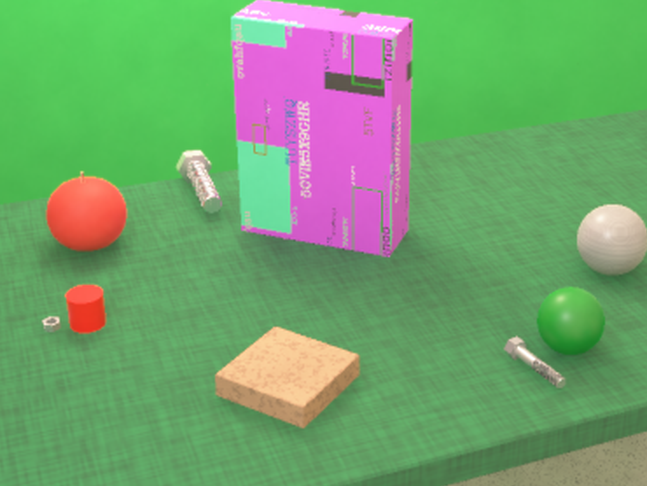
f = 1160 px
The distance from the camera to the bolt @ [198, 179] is 121.4 cm.
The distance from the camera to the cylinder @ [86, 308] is 99.9 cm.
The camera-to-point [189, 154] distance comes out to 125.0 cm.
